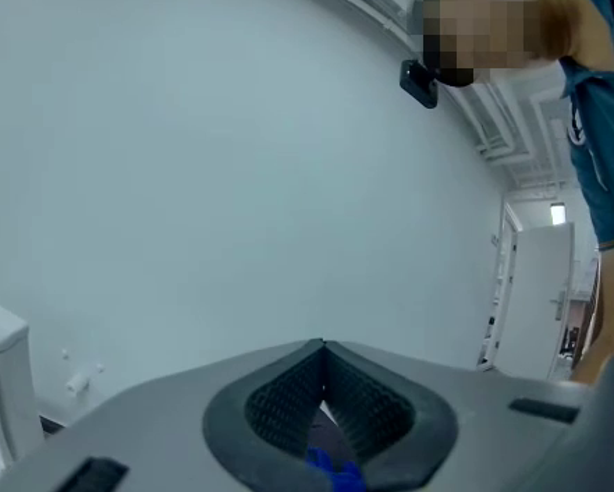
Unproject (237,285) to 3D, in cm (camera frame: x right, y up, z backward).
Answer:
(-25.3, -14.2, -74.4)

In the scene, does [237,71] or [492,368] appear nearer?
[237,71]

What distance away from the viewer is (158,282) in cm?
63.2

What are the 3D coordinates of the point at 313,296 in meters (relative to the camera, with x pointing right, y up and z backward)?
(0.028, -0.211, -0.868)

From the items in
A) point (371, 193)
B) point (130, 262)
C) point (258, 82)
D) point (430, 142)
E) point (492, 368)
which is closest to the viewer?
point (130, 262)

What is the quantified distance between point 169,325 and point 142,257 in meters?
0.250

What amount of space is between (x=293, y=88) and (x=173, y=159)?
573 mm

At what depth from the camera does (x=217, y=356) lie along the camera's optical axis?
0.722 metres

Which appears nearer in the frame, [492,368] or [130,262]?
[130,262]

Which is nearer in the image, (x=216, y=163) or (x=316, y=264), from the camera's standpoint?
(x=216, y=163)

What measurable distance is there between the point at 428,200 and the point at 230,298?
1.210m

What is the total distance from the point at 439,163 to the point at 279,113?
111.4 centimetres

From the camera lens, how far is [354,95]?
0.909 meters

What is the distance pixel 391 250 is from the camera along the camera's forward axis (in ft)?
3.413

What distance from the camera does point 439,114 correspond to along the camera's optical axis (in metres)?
1.238

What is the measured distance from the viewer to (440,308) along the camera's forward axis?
1272 mm

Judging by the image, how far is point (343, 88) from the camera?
88.2 centimetres

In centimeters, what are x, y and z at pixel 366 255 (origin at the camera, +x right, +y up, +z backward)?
(28.4, -4.8, -97.1)

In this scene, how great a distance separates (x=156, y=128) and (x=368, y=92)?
101.7 cm

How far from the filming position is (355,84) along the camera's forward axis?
2.989 ft

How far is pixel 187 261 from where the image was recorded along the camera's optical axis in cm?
67.1

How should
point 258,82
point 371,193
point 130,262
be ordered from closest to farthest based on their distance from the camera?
point 130,262, point 258,82, point 371,193

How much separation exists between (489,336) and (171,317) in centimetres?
340.8
